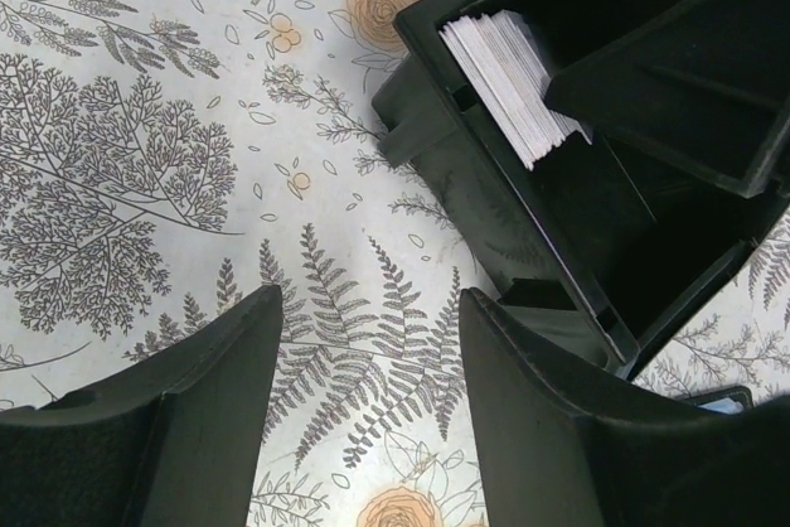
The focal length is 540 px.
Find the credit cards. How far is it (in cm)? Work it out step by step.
Pixel: (509, 85)
Edge pixels: (476, 17), (552, 146)
Apparent size = sqrt((552 - 476)^2 + (146 - 17)^2) = 150 px
Real size: about 5.3 cm
Depth = focal length * real size / apparent size = 540 * 5.3 / 150 = 19.1 cm
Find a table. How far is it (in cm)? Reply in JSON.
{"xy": [33, 111], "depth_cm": 20.9}
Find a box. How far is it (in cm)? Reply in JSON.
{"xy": [499, 226], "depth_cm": 22.1}
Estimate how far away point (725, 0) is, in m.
0.155
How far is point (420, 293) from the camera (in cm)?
24.8
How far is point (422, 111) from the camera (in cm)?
20.8
